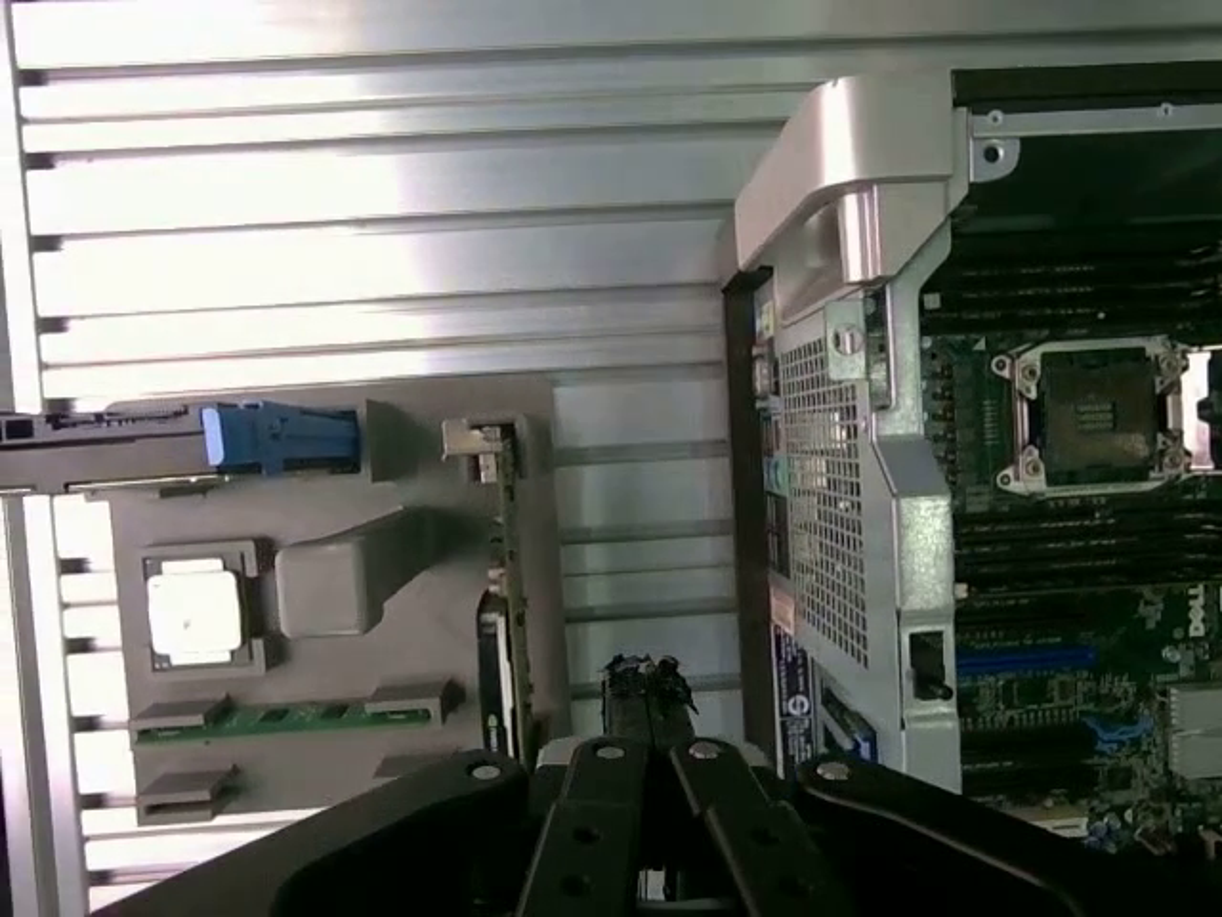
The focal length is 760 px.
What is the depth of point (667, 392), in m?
0.376
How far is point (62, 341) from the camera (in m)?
0.370
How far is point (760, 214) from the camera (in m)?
0.280
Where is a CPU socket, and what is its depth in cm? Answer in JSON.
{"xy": [1096, 402], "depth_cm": 36.3}
